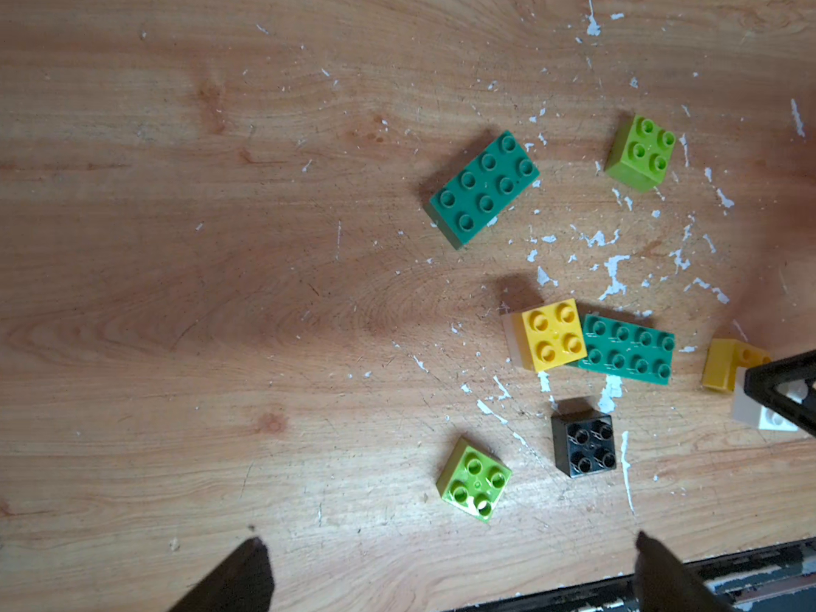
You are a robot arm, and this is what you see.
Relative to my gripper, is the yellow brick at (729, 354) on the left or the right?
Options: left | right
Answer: right
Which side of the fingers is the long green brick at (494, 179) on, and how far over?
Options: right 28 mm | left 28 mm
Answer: right 28 mm
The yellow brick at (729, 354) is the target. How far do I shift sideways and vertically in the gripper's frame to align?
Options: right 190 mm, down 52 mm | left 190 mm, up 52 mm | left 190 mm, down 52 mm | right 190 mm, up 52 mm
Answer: right 190 mm, down 52 mm
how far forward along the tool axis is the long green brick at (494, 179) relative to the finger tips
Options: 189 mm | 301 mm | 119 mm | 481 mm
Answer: 189 mm
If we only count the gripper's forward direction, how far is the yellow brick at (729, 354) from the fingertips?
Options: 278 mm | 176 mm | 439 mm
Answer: 176 mm
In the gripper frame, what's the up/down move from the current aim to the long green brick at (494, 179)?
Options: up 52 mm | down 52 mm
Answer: up 52 mm
